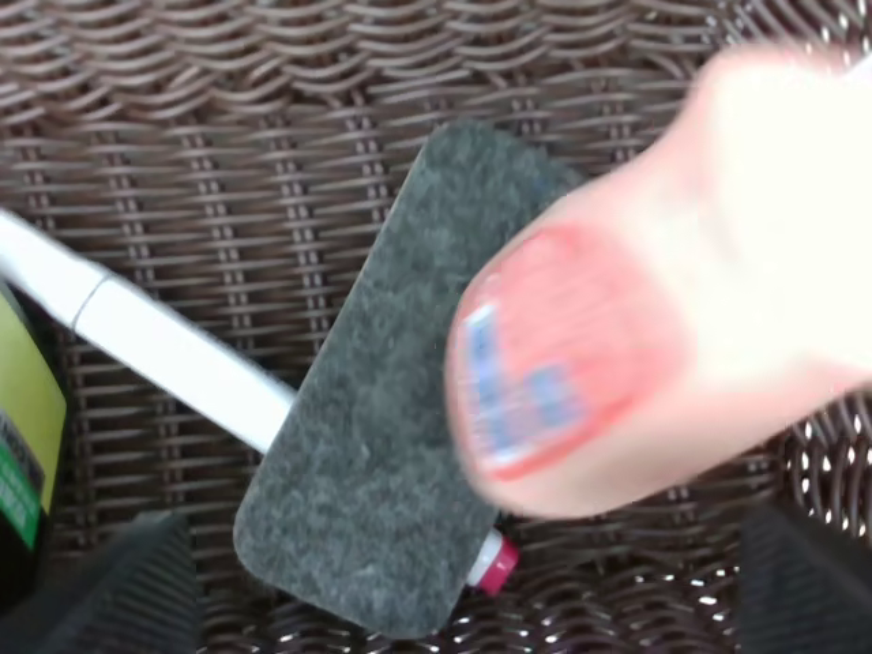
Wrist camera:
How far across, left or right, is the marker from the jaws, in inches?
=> 2.6 inches to the left
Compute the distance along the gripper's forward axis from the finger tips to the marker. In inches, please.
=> 2.9 inches
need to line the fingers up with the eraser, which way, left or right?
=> left
